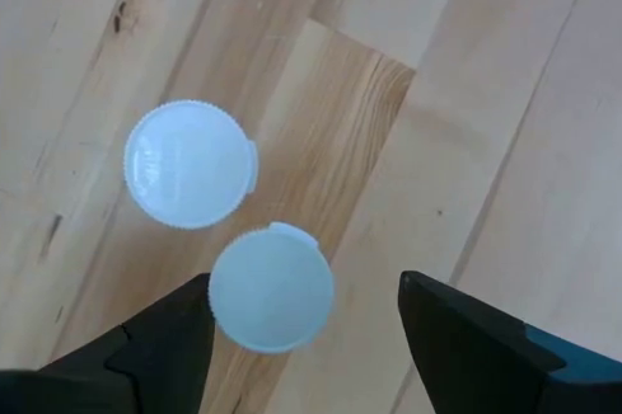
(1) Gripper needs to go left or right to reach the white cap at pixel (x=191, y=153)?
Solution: Left.
